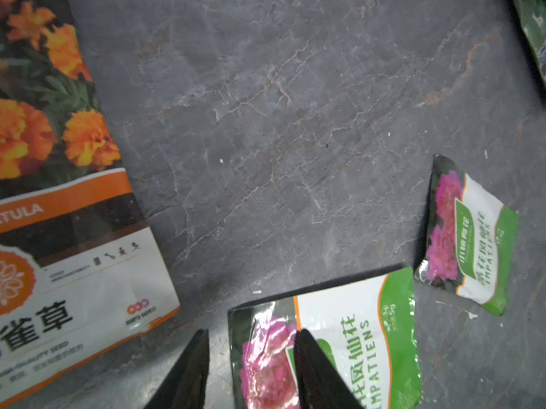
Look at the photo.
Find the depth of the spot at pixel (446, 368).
about 8.4 inches
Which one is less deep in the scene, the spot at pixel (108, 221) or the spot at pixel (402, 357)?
the spot at pixel (108, 221)
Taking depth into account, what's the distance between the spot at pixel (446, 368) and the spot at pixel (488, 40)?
about 12.2 inches
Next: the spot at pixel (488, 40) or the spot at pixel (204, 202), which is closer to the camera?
the spot at pixel (204, 202)
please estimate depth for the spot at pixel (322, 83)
about 6.2 inches
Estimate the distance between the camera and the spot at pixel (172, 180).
about 4.3 inches
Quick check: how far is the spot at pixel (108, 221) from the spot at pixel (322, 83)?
about 5.8 inches
